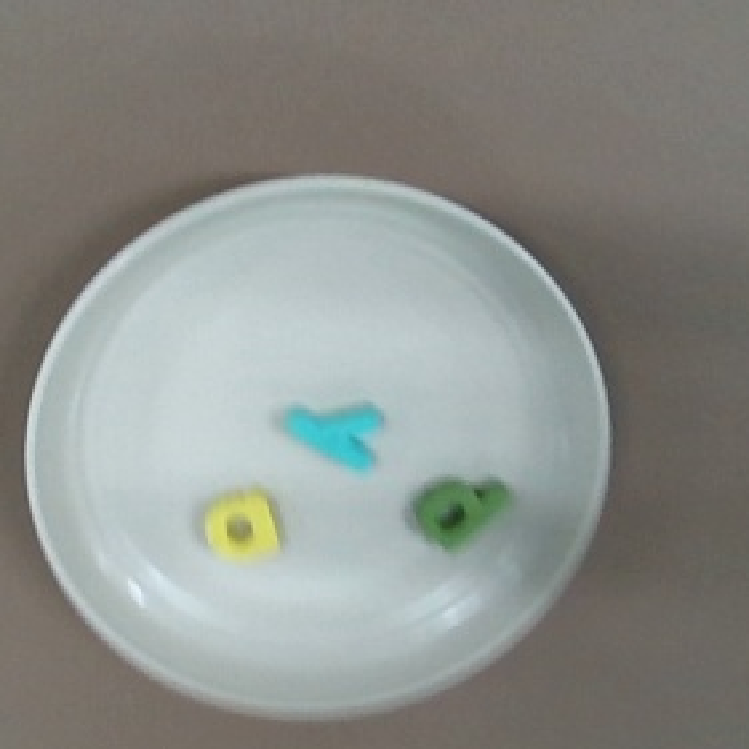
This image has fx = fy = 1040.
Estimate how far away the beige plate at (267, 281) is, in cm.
35.3
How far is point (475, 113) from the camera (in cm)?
33.3
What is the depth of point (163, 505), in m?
0.374
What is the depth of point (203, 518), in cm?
37.8
